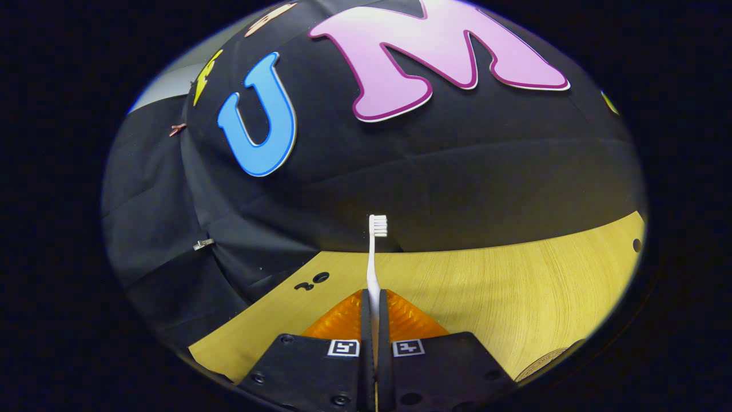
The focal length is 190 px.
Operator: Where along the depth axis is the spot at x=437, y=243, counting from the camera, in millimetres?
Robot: 390 millimetres
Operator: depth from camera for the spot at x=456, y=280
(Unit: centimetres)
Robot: 29.8 centimetres
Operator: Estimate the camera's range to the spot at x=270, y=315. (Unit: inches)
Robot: 13.6 inches
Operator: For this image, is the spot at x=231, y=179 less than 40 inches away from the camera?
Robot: Yes
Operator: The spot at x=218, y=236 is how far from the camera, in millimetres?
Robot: 625 millimetres
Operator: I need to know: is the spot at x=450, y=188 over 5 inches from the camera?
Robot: Yes
